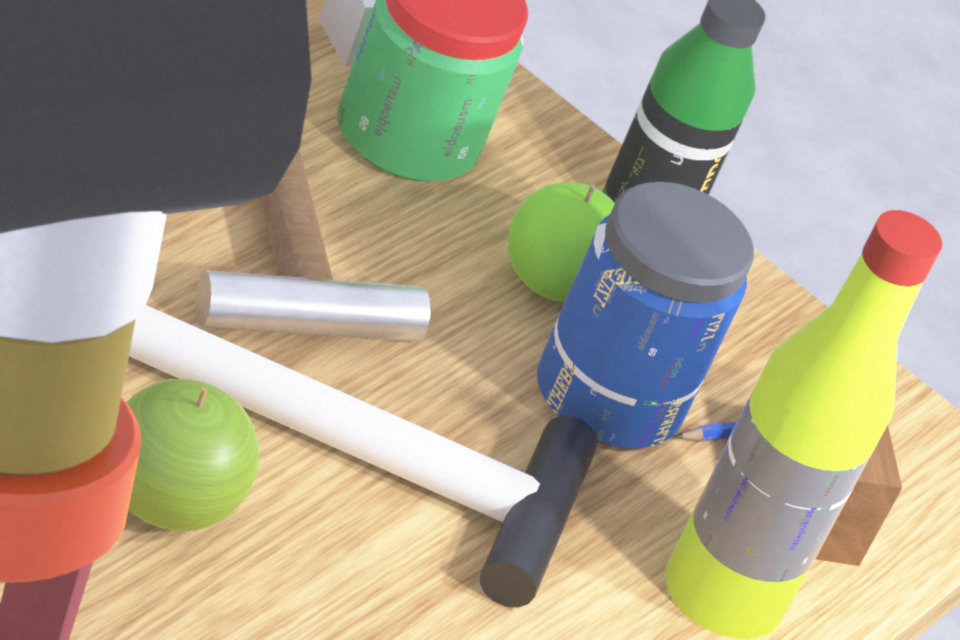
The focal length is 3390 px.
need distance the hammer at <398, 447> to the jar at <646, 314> 0.13 metres.
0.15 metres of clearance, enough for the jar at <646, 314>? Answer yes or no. Yes.
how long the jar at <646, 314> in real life 0.12 metres.
